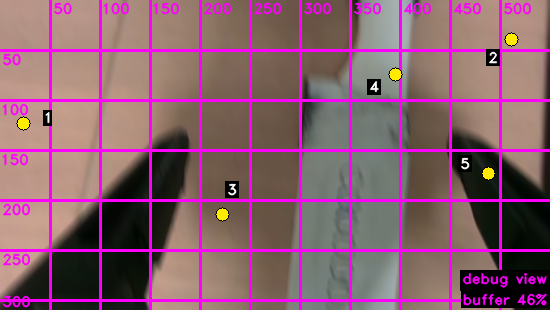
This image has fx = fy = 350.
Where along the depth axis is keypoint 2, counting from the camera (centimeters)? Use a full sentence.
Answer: From where the picture was taken, keypoint 2 is about 15.1 centimeters away.
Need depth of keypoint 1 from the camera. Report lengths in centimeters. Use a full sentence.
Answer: From where the picture was taken, keypoint 1 is about 16.5 centimeters away.
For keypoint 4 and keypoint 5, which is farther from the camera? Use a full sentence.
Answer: Comparing keypoint 4 with keypoint 5, the object at greater depth is keypoint 4.
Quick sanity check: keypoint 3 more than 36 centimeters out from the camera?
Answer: No
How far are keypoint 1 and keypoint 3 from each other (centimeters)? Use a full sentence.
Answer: The estimated distance from keypoint 3 to keypoint 1 is 10.2 centimeters.
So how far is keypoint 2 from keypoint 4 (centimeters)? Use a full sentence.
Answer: Keypoint 2 and keypoint 4 are 6.5 centimeters apart.
